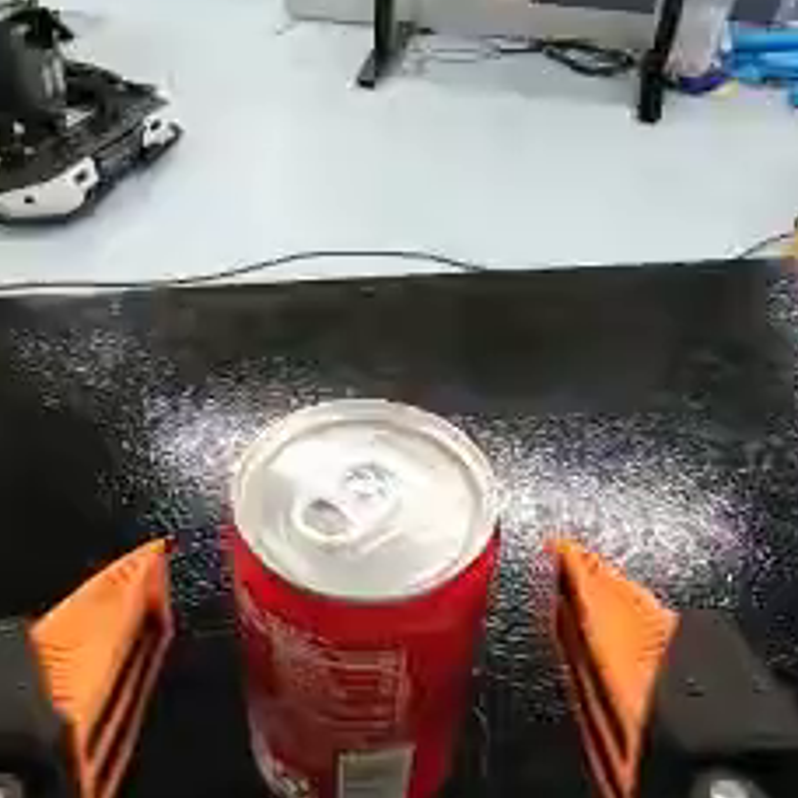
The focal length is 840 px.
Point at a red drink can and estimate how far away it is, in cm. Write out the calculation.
Pixel: (362, 533)
Edges: (239, 614), (481, 614)
Size in the image = 481 - 239 = 242 px
Real size ≈ 4.9 cm
Distance from the camera = focal length * real size / size in the image = 840 * 4.9 / 242 = 17.0 cm
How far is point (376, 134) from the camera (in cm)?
239.2
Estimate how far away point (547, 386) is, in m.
0.359
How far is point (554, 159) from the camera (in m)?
2.314
